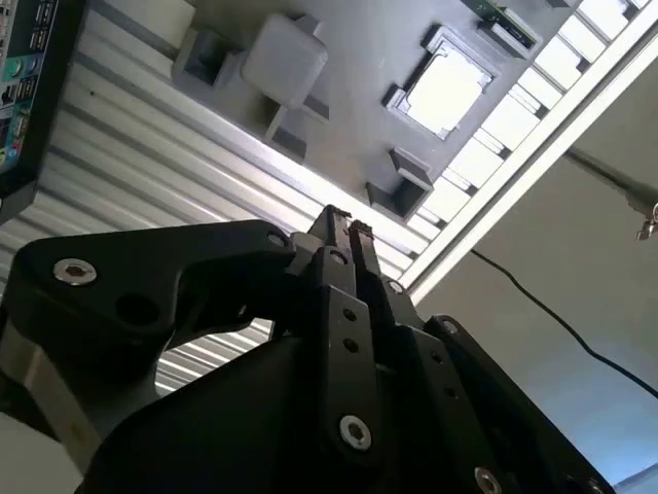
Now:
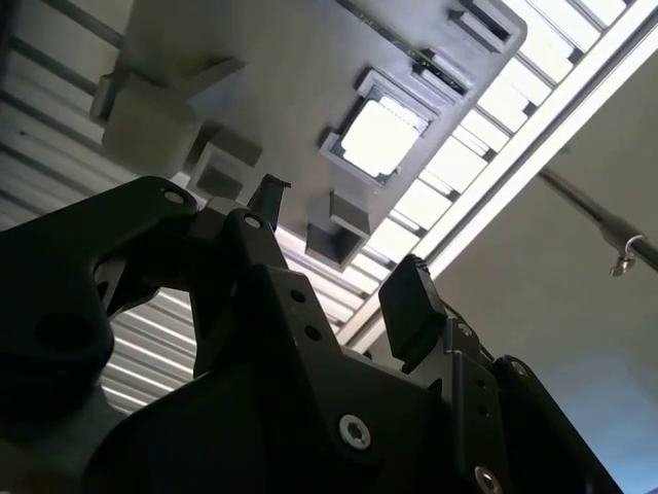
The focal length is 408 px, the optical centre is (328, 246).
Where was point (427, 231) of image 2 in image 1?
[477, 189]
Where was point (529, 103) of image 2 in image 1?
[583, 60]
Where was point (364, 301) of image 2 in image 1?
[413, 260]
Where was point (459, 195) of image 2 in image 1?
[510, 152]
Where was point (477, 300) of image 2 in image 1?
[480, 283]
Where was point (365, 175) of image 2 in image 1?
[427, 131]
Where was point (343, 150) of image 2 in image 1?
[409, 106]
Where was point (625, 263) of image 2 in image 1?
[651, 227]
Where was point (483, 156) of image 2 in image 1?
[536, 114]
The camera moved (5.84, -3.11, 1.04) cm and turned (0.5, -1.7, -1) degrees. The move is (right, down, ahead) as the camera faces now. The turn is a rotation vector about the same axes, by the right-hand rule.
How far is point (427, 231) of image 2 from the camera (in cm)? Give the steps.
Match in image 1: (477, 189)
Lens distortion: small
Without the rotation = (477, 189) rotated by (-0.5, 1.7, 1) degrees = (492, 195)
Parallax in x = 492 − 427 = 65 px
Pixels from centre = 492 − 328 = 164 px
Depth = (focal length × move right − pixels from centre × move ahead) / parallax = (408 × 5.84 − 164 × 1.04) / 65 = (2382.72 − 170.56) / 65 = 2212.16 / 65 = 34.0 cm
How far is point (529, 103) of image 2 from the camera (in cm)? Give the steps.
Match in image 1: (583, 60)
Lens distortion: small
Without the rotation = (583, 60) rotated by (-0.5, 1.7, 1) degrees = (602, 65)
Parallax in x = 602 − 529 = 73 px
Pixels from centre = 602 − 328 = 274 px
Depth = (focal length × move right − pixels from centre × move ahead) / parallax = (408 × 5.84 − 274 × 1.04) / 73 = (2382.72 − 284.96) / 73 = 2097.76 / 73 = 28.7 cm
